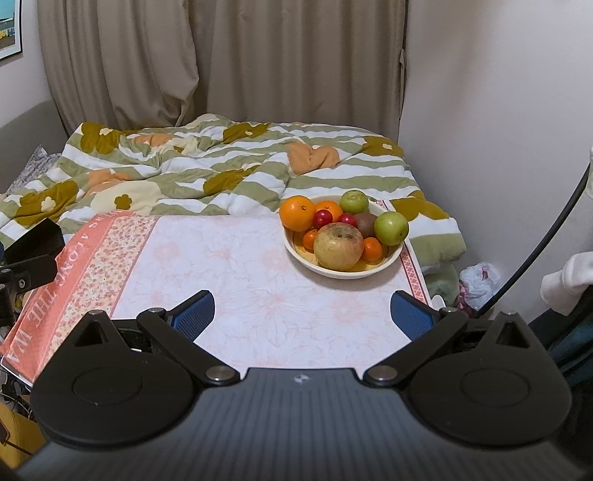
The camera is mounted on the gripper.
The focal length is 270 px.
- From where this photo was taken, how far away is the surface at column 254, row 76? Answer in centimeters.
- 134.7cm.
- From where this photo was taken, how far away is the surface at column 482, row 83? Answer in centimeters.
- 67.7cm.
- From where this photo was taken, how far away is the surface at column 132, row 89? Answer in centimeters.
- 118.3cm.
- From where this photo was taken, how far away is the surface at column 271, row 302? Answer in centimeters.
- 37.6cm.
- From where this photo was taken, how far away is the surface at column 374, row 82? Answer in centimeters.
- 136.5cm.
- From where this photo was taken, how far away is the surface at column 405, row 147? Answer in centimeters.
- 136.1cm.
